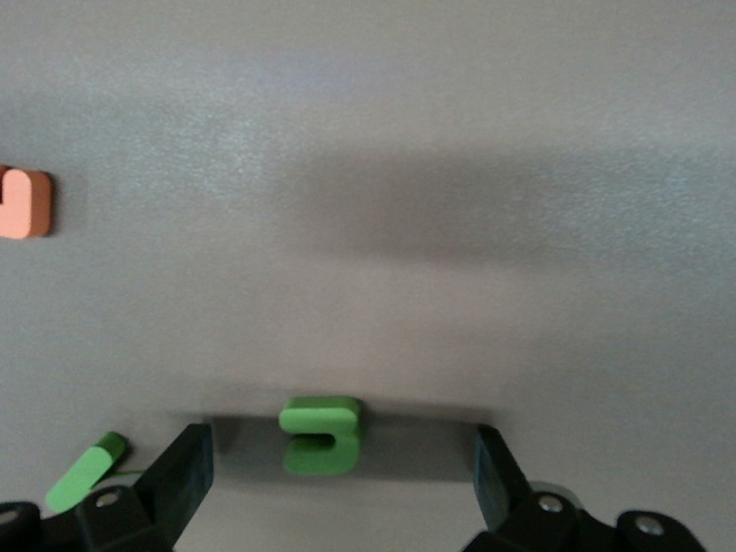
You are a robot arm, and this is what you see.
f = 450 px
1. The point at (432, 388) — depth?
~142 millimeters.
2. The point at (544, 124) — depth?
~123 millimeters.
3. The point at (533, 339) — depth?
~136 millimeters.
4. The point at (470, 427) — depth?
~144 millimeters.
